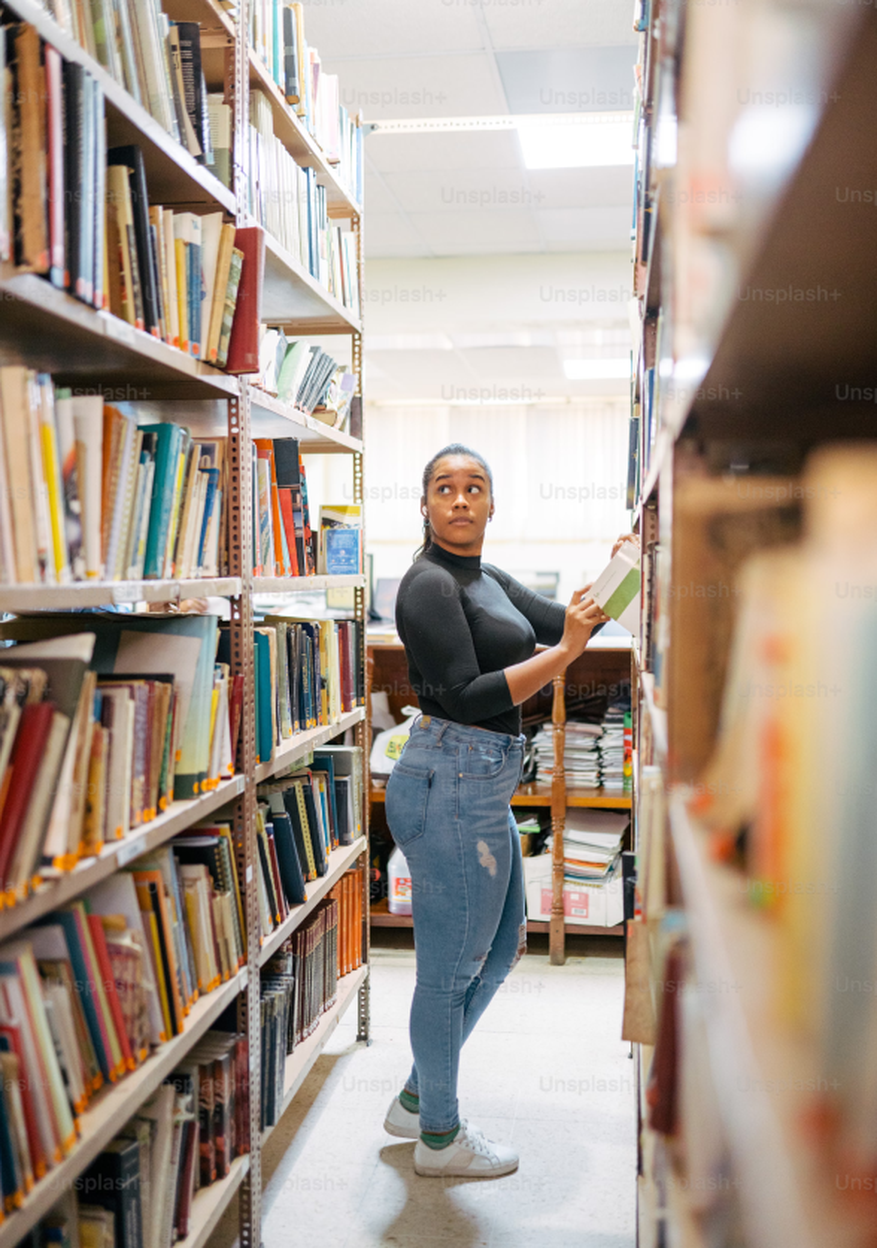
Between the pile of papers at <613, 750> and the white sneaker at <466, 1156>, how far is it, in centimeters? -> 163.5 cm
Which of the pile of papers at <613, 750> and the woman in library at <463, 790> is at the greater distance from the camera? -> The pile of papers
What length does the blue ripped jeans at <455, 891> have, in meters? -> 0.898 m
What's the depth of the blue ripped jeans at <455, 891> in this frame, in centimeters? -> 288.6 cm
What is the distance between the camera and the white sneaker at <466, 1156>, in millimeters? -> 3020 mm
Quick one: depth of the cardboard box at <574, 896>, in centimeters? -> 419.5 cm
